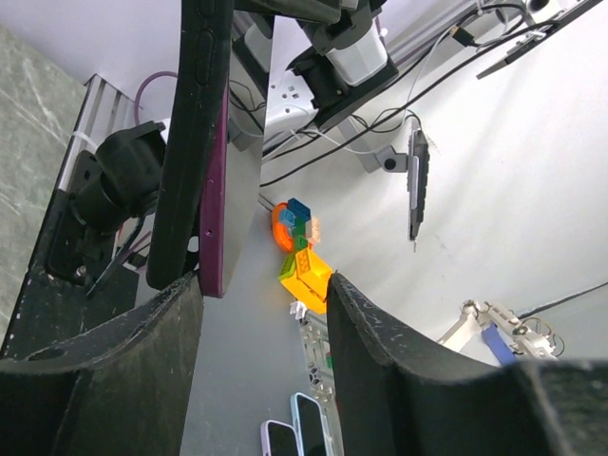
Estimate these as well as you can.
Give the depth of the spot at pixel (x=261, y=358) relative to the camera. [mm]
655 millimeters
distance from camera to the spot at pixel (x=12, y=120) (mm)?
471 millimeters
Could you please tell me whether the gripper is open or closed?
It is open.
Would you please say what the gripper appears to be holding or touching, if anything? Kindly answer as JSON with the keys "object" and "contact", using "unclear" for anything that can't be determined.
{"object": "a long flat item with black and purple edges, close to the left finger", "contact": "unclear"}
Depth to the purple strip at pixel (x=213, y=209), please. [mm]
123 millimeters
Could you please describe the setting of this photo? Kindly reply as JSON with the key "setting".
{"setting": "an indoor robotics workspace with a grey surface, a pale wall, cables and mechanical equipment"}
